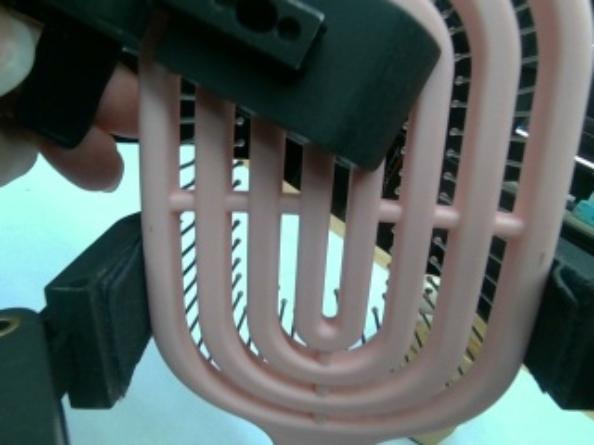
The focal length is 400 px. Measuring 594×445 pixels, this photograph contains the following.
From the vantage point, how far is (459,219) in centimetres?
6.9

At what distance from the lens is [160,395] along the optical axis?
0.225 m

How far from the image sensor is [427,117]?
0.065m

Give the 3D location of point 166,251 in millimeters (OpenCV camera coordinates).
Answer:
(-23, 5, 71)

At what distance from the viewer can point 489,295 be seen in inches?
3.12

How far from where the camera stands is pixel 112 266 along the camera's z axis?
6.3 centimetres

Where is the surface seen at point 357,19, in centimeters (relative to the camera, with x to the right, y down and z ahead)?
(0.8, -2.7, 5.3)

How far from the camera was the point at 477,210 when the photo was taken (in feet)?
0.222

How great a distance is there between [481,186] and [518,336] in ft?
0.091

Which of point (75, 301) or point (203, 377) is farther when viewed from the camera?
point (203, 377)

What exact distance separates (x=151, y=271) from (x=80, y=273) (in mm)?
13

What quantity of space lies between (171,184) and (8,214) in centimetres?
30.9

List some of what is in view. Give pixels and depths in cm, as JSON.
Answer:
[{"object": "hairbrush", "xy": [331, 371], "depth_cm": 7.4}]

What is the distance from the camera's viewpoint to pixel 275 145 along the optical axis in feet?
0.214

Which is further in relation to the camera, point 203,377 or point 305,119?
point 203,377

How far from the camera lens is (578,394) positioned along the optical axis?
0.065 metres

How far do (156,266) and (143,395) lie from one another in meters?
0.184
